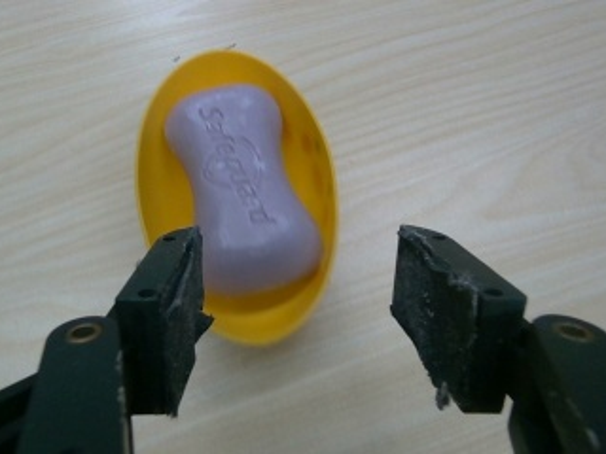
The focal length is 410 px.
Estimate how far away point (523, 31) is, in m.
0.255
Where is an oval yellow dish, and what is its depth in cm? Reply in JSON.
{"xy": [260, 316], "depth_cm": 16.9}
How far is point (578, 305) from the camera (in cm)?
19.5
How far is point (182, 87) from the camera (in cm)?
18.2
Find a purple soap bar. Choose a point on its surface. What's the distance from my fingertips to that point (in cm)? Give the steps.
Where the fingertips would meet: pixel (302, 254), depth ≈ 11.4 cm
Purple soap bar: pixel (262, 250), depth ≈ 15.6 cm
Forward = object depth - fingertip depth = 15.6 - 11.4 = 4.2 cm
Right of the fingertips ≈ -1.1 cm
Down from the fingertips ≈ 0.1 cm
Distance = √(forward² + right² + down²) = √(4.2² + (-1.1)² + 0.1²) = 4.3 cm
